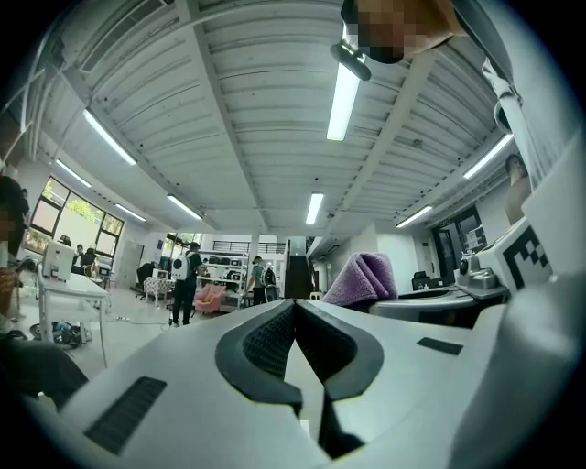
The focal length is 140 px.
<question>Let me know the depth of the point at (211,164). Round it.</question>
<answer>2.2 metres</answer>
<question>Can you tell if the point at (190,203) is closer to the camera than the point at (310,226)? Answer yes or no.</question>
<answer>yes</answer>
<question>Okay, how far behind the point at (224,183) does the point at (407,251) sit? Round it.</question>
<answer>0.9 metres</answer>
<question>Where along the depth axis is the point at (219,204), counting from the camera? Round it.</question>
<answer>3.6 metres</answer>
<question>distance from camera to the point at (417,256)? Round it.</question>
<answer>3.7 metres</answer>
<question>Now find how far the point at (417,256) is from the point at (224,183). Round it.</question>
<answer>6.1 metres</answer>
<question>In the actual world, the point at (407,251) is how far from the point at (219,204)? Round it.</question>
<answer>6.0 metres</answer>
